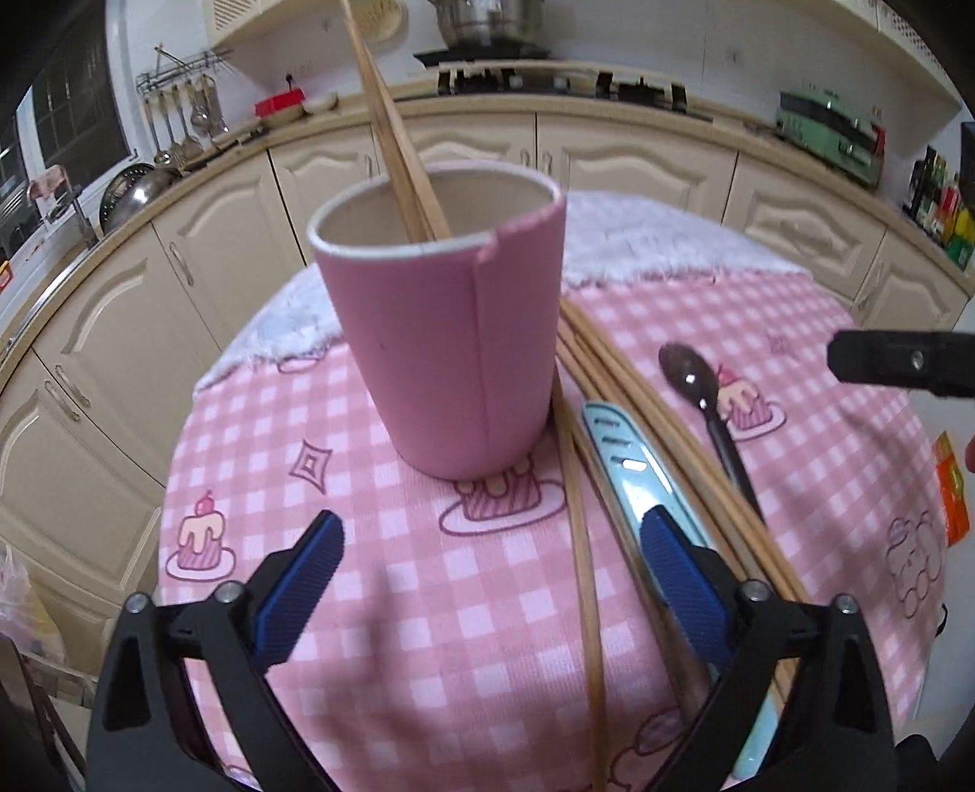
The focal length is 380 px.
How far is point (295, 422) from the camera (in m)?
0.19
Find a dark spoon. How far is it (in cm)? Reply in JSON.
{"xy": [685, 370], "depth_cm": 19.3}
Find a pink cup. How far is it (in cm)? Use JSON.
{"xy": [448, 328], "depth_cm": 9.9}
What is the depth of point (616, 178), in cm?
62.7
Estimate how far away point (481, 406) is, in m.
0.12
